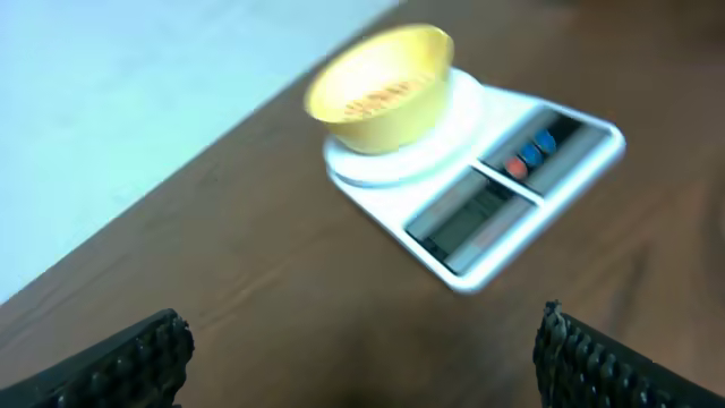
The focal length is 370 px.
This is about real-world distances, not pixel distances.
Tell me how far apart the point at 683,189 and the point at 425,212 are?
0.489 ft

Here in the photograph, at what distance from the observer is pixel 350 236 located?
29.8 cm

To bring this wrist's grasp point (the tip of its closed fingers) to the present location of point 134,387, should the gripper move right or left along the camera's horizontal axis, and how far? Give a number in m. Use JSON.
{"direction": "left", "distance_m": 0.049}

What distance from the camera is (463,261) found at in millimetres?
219

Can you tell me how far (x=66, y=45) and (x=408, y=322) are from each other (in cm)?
51.4

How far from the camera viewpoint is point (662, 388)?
0.198 ft

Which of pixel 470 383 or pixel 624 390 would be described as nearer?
pixel 624 390

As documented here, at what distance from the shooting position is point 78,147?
0.48m

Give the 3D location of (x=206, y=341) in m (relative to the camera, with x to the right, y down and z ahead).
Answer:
(-0.123, 0.106, 0.283)

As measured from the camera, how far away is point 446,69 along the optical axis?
26.2 centimetres

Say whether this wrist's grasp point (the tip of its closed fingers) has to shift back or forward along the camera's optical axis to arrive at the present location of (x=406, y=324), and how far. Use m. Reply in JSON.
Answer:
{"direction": "forward", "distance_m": 0.129}

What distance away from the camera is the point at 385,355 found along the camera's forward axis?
21.7 cm

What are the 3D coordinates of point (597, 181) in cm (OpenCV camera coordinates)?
(15.1, -1.5, 23.7)

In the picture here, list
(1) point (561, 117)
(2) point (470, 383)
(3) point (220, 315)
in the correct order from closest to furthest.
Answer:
(2) point (470, 383) → (1) point (561, 117) → (3) point (220, 315)

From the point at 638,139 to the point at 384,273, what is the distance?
0.637ft

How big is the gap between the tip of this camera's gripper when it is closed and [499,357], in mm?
126

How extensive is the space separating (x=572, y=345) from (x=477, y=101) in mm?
245

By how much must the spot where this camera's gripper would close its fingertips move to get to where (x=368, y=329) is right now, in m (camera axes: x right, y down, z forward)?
(0.003, 0.045, 0.138)

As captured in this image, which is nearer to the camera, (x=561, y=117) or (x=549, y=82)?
(x=561, y=117)

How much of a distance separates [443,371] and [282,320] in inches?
4.86

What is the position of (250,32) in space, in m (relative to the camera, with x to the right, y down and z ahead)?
(-0.168, -0.252, 0.535)

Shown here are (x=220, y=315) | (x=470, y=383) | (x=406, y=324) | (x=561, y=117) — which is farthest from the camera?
(x=220, y=315)

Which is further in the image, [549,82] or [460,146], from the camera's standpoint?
[549,82]

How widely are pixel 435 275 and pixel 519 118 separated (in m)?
0.14

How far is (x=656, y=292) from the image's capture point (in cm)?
18.0

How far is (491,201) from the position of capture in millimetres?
238

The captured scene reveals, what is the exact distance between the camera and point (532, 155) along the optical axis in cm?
24.8
